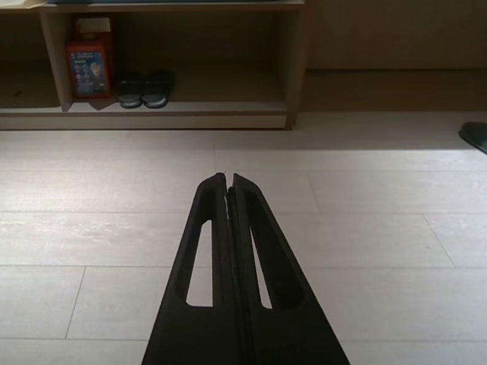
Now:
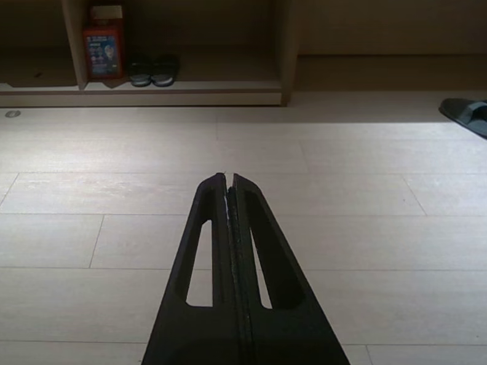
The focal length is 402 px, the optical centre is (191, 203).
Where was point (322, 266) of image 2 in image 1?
[339, 336]
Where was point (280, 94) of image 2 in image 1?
[284, 117]
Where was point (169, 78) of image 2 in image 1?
[162, 99]
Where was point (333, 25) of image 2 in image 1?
[340, 37]
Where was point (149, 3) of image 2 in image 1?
[140, 13]
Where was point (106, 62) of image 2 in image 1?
[92, 80]
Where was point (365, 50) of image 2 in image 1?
[374, 64]
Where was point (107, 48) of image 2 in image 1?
[94, 65]
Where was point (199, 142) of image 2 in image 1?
[195, 174]
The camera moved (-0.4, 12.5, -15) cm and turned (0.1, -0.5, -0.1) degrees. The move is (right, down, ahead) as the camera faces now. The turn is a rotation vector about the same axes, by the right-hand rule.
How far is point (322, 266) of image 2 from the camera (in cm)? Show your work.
In image 1: (339, 336)
Lens distortion: small
Without the rotation = (339, 336) rotated by (-0.1, 0.5, 0.1) degrees = (343, 337)
Parallax in y = 337 - 266 = 71 px
Pixels from centre = 337 - 203 = 134 px
Depth = (focal length * move down - pixels from centre * move ahead) / parallax = (402 * 12.5 - 134 * (-15)) / 71 = (5025 - (-2010)) / 71 = 7035 / 71 = 99.1 cm
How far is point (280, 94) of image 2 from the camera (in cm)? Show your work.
In image 1: (284, 117)
Lens distortion: small
Without the rotation = (284, 117) rotated by (-0.1, 0.5, 0.1) degrees = (288, 118)
Parallax in y = 118 - 94 = 24 px
Pixels from centre = 118 - 203 = -85 px
Depth = (focal length * move down - pixels from centre * move ahead) / parallax = (402 * 12.5 - (-85) * (-15)) / 24 = (5025 - 1275) / 24 = 3750 / 24 = 156.2 cm
